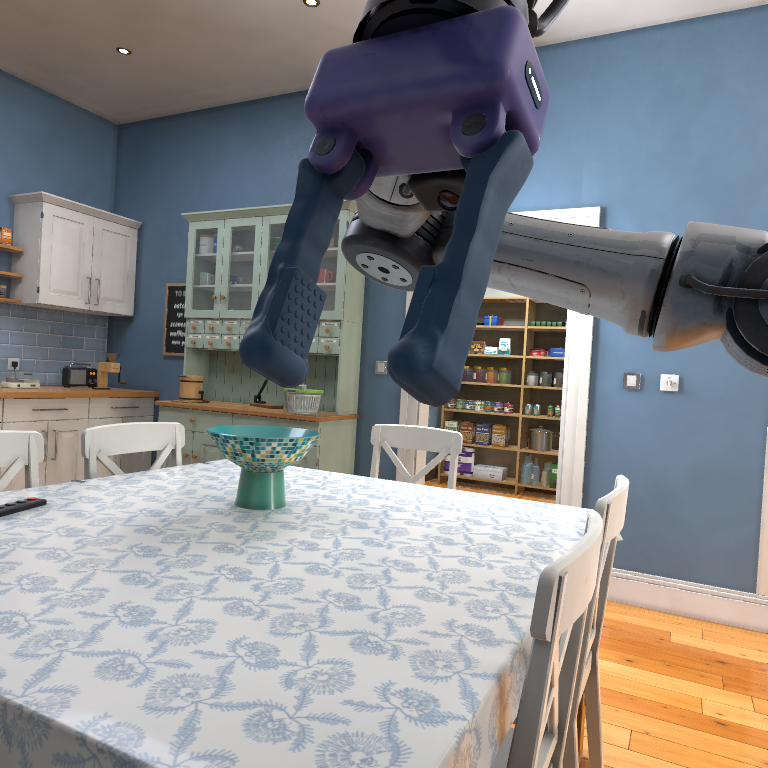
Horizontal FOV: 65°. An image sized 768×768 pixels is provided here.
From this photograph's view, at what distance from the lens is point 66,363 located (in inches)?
185.75

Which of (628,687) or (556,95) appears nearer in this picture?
(628,687)

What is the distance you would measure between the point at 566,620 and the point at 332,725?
35.0 cm

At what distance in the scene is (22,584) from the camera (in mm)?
1027

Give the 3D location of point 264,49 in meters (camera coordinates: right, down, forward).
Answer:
(-0.729, -2.040, 3.692)

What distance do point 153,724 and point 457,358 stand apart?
25.74 inches

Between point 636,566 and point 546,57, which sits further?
point 546,57

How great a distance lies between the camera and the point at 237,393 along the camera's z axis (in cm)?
441.2

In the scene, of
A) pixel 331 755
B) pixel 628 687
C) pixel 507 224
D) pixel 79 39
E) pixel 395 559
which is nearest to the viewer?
pixel 507 224

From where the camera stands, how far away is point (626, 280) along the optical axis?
1.535 feet

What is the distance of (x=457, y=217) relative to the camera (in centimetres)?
19.9

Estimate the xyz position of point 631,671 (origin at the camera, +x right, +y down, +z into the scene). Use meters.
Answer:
(1.010, 1.173, 2.470)

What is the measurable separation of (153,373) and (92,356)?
22.41 inches

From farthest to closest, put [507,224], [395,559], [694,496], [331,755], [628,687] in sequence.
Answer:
[694,496] → [628,687] → [395,559] → [331,755] → [507,224]

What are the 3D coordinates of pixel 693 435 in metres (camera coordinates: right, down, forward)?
(1.591, 0.265, 3.113)

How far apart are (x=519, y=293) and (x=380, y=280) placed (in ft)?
0.461

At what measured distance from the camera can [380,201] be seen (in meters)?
0.476

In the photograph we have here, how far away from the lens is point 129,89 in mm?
4347

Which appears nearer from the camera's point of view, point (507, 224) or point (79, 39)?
point (507, 224)

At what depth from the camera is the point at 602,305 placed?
1.626 feet

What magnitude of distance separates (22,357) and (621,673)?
4312mm

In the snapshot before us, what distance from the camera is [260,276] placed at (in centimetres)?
401.4

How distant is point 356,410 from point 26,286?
247.6 centimetres
